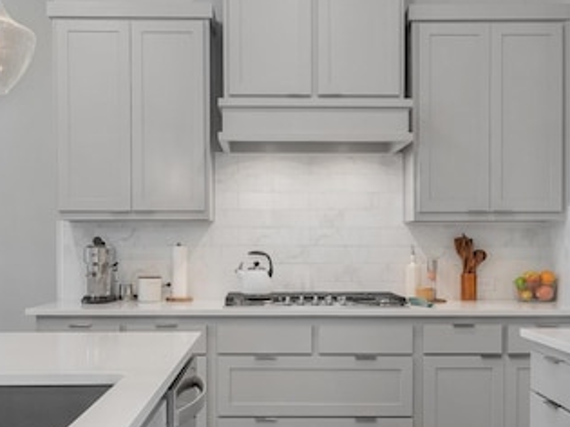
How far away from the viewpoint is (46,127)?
4.90 metres

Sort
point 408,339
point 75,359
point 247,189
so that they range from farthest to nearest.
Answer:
point 247,189
point 408,339
point 75,359

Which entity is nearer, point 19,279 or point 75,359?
point 75,359

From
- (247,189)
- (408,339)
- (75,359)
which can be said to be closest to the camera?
(75,359)

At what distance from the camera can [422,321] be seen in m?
3.56

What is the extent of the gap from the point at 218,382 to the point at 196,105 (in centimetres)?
145

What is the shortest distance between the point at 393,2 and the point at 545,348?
83.8 inches

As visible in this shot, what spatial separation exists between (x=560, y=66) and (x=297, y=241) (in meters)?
1.73

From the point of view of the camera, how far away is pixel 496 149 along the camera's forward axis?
12.7 ft

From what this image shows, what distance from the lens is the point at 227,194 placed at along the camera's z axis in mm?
4212

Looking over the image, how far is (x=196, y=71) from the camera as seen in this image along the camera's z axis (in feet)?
12.6

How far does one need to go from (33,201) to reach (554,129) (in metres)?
3.32

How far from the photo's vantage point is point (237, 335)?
140 inches

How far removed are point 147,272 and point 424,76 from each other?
6.25 ft

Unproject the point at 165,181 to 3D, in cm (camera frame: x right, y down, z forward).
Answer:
(-64, -16, 384)

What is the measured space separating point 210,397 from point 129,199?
3.69 feet

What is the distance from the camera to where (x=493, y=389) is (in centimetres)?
354

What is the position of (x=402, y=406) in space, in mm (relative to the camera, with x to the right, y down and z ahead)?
(592, 970, 3540)

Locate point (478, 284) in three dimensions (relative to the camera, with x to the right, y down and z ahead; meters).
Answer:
(1.14, 0.42, 4.17)

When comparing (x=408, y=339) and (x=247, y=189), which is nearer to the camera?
(x=408, y=339)

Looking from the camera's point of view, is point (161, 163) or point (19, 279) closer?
point (161, 163)

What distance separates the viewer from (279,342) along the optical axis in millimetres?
3542

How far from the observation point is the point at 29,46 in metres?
2.54
